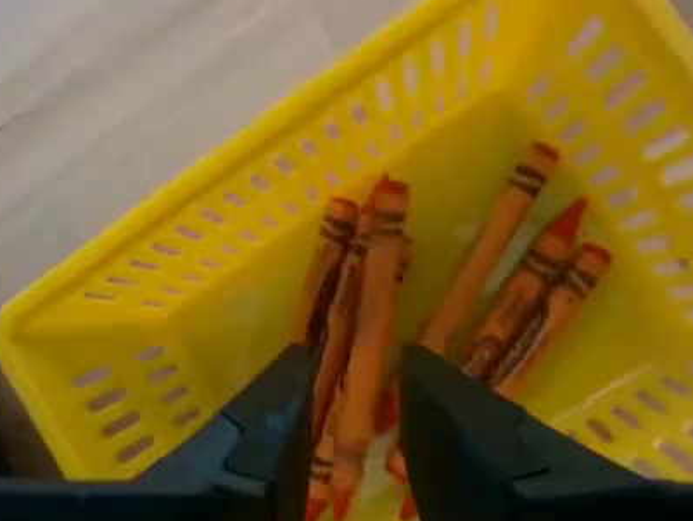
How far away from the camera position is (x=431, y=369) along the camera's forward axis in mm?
91

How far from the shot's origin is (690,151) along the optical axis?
11.7 cm

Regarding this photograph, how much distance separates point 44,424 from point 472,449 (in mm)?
95

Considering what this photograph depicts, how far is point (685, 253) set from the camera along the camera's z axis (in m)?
0.136

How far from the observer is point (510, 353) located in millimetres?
154

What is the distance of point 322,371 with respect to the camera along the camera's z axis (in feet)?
0.512

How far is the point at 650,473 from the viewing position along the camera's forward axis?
12.0 cm

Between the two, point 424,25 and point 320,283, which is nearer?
point 424,25

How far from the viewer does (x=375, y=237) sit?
15.1 centimetres

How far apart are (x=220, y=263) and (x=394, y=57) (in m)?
0.076

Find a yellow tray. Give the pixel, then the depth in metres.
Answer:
(185, 243), 0.135 metres

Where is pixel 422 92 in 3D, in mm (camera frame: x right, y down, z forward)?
(18, -40, 137)

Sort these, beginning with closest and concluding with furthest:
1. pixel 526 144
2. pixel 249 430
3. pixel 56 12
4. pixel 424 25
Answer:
pixel 249 430 < pixel 424 25 < pixel 526 144 < pixel 56 12

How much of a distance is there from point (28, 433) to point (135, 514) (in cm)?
17.5

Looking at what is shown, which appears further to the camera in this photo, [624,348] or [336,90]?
[624,348]

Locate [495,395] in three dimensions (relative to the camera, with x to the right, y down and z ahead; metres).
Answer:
(0.021, 0.019, 0.082)

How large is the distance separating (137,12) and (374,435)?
15.1 cm

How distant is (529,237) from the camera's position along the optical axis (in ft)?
0.529
